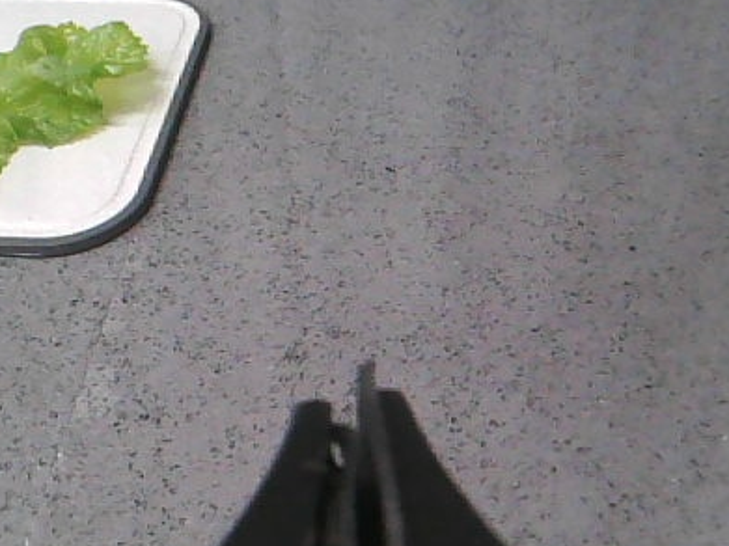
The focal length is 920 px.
Please report the distance between the lens and the point at <53, 47>. Use inches. Tell me briefly. 20.5 inches from the camera.
Please report the distance between the lens and the point at <90, 435>. Use inches. Tell me briefly. 14.0 inches from the camera.
Please report the distance between the lens and the point at <219, 129>. Use inches. Tell me briefly. 19.6 inches from the camera.
Please report the distance between the lens and the point at <172, 405>. Use inches. Tell me briefly. 14.4 inches from the camera.
Please report the distance between the lens and the point at <605, 56>. Use inches. Tell me briefly. 21.6 inches from the camera.
Please report the distance between the lens and the point at <593, 237>. Use inches. Tell me briefly. 17.1 inches from the camera.
Is the point at <681, 464> less than 28 inches away from where the picture was taken? (yes/no) Yes
Could you tell me how far apart the point at <53, 47> and the point at <593, 237> really are (inches)? Tell me briefly. My estimate is 12.6 inches.
